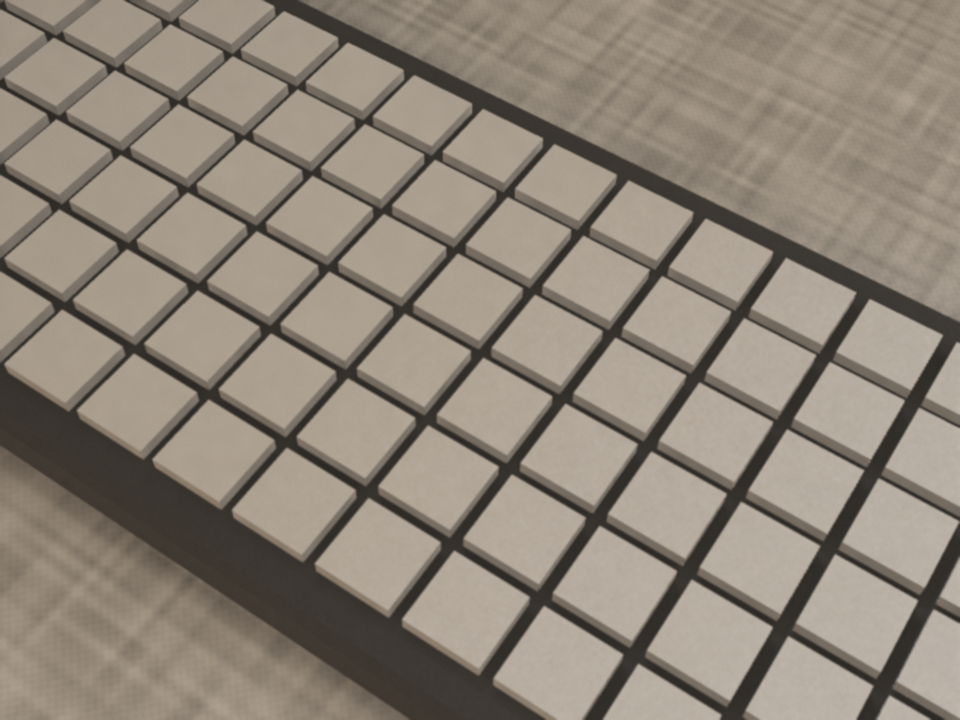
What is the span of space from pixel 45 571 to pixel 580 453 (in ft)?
0.341

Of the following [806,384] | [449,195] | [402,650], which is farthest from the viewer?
[449,195]

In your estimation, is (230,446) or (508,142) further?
(508,142)

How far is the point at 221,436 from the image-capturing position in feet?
0.837

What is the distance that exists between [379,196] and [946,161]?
0.137 meters

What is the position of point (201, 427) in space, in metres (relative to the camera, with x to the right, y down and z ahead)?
(-0.053, 0.013, 0.256)

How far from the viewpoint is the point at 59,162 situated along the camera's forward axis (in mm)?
294

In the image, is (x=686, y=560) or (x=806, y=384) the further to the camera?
(x=806, y=384)

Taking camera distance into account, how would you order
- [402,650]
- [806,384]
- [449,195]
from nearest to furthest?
[402,650]
[806,384]
[449,195]

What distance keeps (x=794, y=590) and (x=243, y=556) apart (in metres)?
0.099

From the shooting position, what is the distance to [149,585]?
10.08 inches

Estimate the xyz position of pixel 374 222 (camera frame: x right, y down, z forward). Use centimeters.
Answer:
(-2.3, -2.9, 29.0)

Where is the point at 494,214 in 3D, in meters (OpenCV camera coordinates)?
(0.003, -0.031, 0.288)

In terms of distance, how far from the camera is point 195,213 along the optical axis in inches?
11.28

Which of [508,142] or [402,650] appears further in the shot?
[508,142]

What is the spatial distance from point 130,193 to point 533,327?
92mm

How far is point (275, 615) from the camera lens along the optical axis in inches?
9.56

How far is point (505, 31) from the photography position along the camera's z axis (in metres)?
0.346

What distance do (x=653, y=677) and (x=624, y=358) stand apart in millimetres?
66

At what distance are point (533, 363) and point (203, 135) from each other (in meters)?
0.094

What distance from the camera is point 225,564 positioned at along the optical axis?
244 millimetres

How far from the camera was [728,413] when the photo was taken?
0.855 feet

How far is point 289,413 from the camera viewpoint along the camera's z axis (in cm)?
25.8
